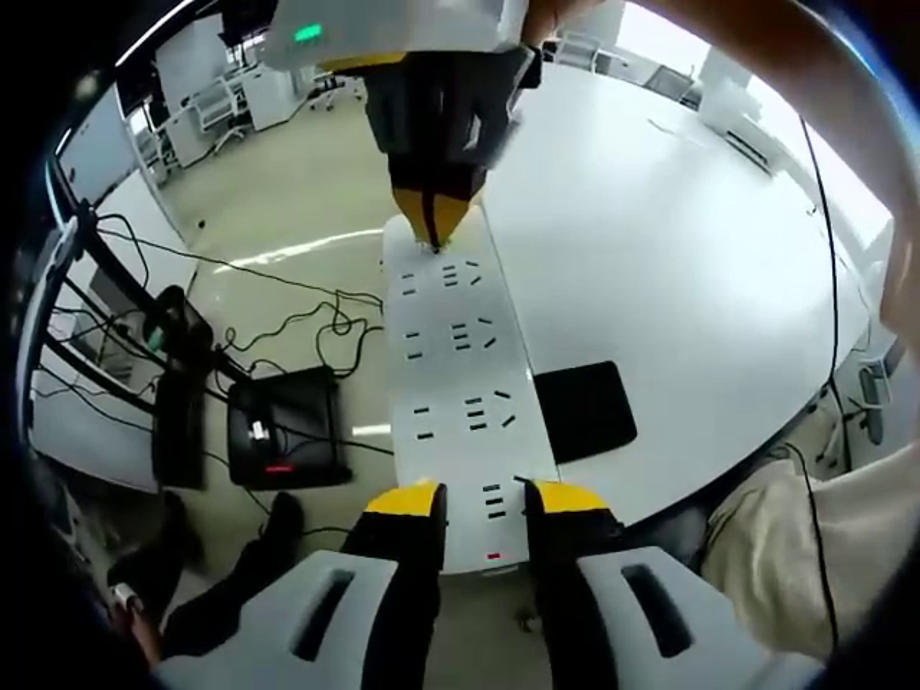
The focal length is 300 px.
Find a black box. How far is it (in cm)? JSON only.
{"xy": [285, 426], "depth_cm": 76.8}
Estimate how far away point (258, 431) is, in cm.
73.6
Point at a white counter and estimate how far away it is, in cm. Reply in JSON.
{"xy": [676, 273], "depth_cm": 21.7}
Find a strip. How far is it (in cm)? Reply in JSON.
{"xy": [463, 385], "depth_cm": 14.5}
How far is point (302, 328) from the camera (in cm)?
99.4
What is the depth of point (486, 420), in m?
0.137
